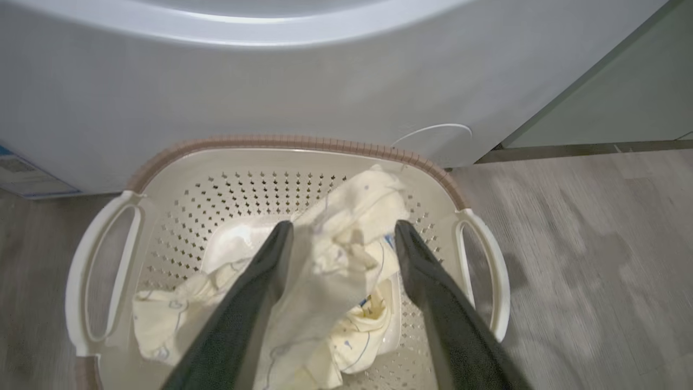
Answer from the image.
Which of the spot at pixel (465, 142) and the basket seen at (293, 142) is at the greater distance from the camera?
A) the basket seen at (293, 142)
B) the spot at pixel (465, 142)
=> B)
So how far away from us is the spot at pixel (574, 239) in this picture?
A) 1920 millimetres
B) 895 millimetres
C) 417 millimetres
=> C)
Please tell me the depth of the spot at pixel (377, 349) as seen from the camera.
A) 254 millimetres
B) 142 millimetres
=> A)
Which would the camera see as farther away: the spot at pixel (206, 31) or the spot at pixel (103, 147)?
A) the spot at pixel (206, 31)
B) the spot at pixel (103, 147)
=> B)
